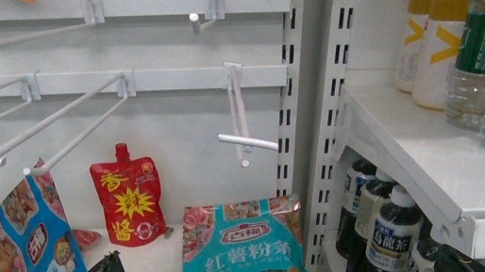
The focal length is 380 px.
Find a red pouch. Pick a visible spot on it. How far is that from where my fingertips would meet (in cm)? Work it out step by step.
Where the fingertips would meet: at (274, 269), depth: about 10.0 cm
Red pouch: at (127, 184), depth: about 57.9 cm
Ahead = object depth - fingertip depth = 57.9 - 10.0 = 47.9 cm
Right of the fingertips: about -18.3 cm
Down from the fingertips: about -2.3 cm
Straight-line distance = sqrt(ahead^2 + right^2 + down^2) = sqrt(47.9^2 + (-18.3)^2 + (-2.3)^2) = 51.3 cm
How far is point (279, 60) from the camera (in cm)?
55.1
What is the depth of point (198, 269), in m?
0.542
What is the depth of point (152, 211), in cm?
61.1
